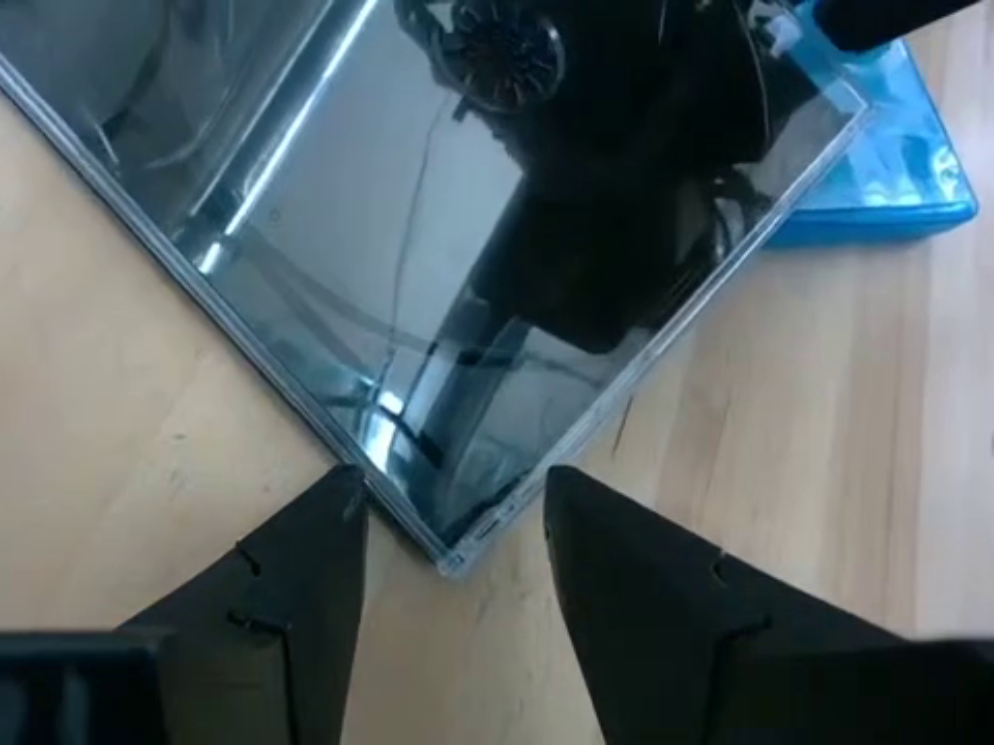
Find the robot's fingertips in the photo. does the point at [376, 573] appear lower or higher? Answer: lower
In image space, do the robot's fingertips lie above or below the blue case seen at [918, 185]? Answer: below
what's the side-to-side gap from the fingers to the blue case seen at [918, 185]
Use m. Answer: right 0.127
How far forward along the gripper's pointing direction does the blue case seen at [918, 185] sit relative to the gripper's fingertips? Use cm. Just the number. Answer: 8.6
